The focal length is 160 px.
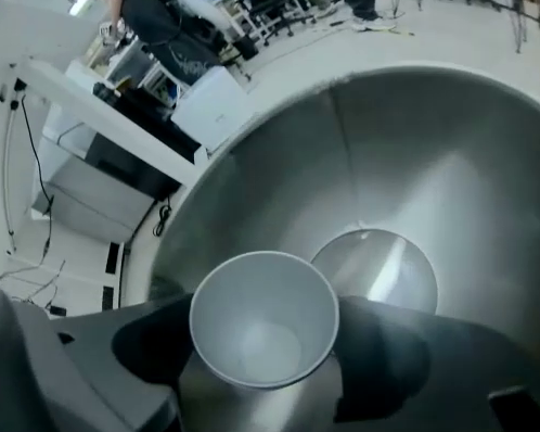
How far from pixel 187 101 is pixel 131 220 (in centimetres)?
84.9

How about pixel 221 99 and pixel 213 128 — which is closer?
pixel 221 99

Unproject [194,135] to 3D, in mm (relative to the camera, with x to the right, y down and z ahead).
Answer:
(-335, -365, 650)

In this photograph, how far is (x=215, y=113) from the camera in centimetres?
60.9

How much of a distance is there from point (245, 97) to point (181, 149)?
0.40 m

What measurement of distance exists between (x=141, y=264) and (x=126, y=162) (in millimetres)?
565

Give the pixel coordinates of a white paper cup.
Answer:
(265, 318)

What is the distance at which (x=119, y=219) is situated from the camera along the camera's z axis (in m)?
0.84

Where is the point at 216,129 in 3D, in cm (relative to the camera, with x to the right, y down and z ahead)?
(-23.8, -38.9, 66.5)

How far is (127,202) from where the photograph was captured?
0.80 m

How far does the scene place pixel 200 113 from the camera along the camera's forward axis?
1.925 ft

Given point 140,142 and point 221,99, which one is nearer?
point 140,142

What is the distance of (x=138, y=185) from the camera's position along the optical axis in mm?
741

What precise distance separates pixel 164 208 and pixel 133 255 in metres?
0.46

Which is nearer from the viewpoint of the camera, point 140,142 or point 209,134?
point 140,142

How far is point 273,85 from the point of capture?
0.77m

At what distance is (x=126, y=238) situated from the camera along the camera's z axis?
0.96 m

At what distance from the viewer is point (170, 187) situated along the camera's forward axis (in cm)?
82.7
